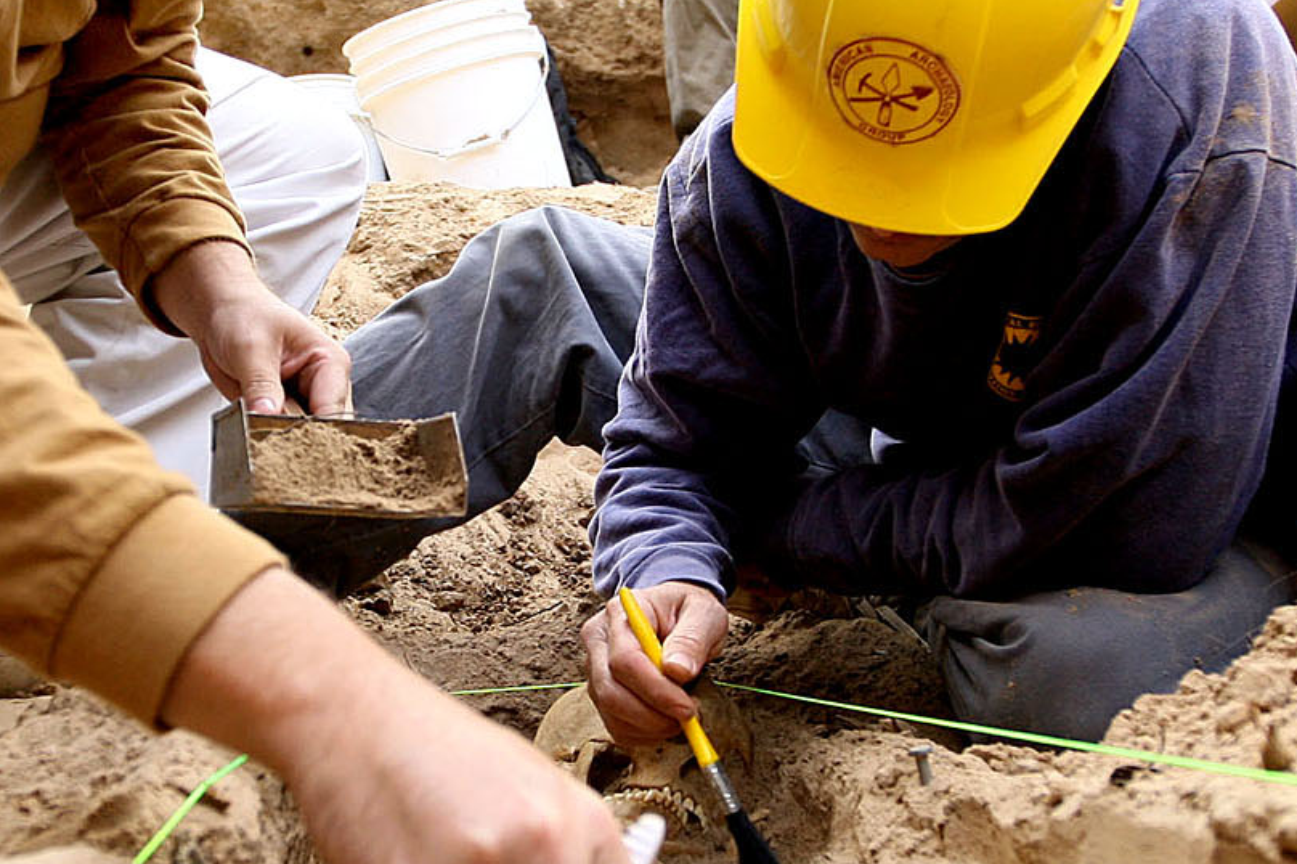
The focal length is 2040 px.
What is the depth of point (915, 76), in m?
0.946
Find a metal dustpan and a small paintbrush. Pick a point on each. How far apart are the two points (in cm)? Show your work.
Metal dustpan: pixel (336, 474), depth ≈ 114.6 cm
Small paintbrush: pixel (705, 753), depth ≈ 104.2 cm
Difference across the image ≈ 24.8 cm
Depth difference = 114.6 − 104.2 = 10.4 cm
Distance = √(difference across the image² + depth difference²) = √(24.8² + 10.4²) = 26.9 cm
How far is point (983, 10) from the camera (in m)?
0.929
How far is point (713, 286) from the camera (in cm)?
116.6
